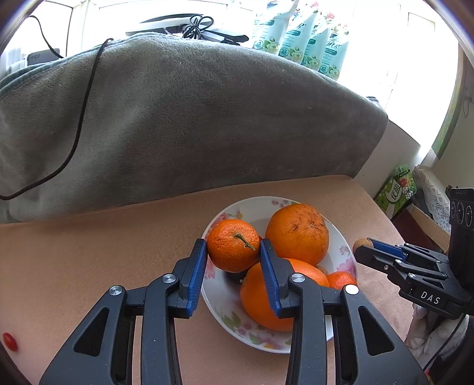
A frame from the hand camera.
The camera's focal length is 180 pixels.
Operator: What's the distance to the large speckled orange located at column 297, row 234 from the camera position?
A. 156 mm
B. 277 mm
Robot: A
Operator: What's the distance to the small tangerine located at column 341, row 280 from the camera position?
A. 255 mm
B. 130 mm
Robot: B
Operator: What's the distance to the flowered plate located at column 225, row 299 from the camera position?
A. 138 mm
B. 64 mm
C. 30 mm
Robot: A
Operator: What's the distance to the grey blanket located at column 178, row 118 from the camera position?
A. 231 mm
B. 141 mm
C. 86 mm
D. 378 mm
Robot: B
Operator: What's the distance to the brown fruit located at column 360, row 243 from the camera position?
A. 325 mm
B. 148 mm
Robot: B
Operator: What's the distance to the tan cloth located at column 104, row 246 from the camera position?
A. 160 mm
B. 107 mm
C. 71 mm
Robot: A
